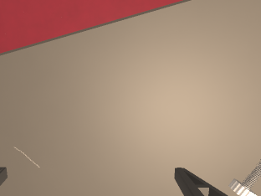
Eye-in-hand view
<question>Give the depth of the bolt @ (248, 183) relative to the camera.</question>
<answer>17.8 centimetres</answer>
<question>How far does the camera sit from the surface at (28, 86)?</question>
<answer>15.7 centimetres</answer>
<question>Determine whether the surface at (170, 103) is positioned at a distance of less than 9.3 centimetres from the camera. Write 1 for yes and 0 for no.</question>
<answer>0</answer>
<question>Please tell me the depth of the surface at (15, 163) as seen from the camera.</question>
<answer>16.4 centimetres</answer>
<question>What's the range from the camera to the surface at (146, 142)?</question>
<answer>17.5 centimetres</answer>
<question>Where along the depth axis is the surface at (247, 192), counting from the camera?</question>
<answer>17.2 centimetres</answer>
